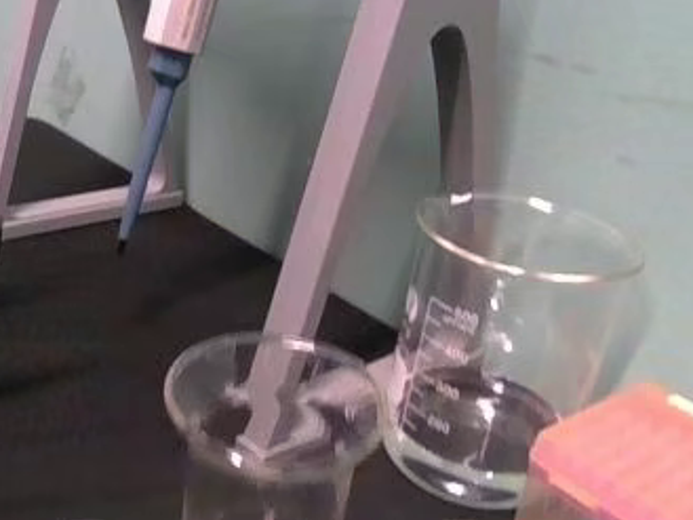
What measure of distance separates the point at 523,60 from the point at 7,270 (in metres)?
0.325

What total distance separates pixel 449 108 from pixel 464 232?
0.189ft

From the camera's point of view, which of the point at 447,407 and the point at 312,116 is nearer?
the point at 447,407

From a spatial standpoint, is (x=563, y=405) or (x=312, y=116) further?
(x=312, y=116)

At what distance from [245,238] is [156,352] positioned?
0.174 meters

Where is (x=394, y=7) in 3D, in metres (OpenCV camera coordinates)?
(0.018, -0.097, 0.325)

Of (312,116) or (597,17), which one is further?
(312,116)

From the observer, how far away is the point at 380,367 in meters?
0.441

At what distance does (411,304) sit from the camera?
1.203 ft

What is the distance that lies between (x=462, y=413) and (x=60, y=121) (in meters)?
0.563

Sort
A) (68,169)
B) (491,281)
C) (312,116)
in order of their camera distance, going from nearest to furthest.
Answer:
(491,281) < (312,116) < (68,169)

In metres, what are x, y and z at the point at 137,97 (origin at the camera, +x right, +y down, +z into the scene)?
(-0.156, -0.122, 0.610)

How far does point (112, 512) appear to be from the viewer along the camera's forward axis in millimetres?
328

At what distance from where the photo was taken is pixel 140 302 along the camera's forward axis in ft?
1.610

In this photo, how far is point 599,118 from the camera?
0.402 metres

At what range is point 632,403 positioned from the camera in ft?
1.227

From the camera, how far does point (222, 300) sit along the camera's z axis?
20.09 inches

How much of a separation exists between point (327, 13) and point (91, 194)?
22.2 cm

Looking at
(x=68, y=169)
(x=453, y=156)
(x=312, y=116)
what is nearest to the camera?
(x=453, y=156)

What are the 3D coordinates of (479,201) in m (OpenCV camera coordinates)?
(0.061, -0.028, 0.404)

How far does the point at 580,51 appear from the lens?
401mm

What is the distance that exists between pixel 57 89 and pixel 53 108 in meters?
0.022

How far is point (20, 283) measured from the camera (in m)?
0.488
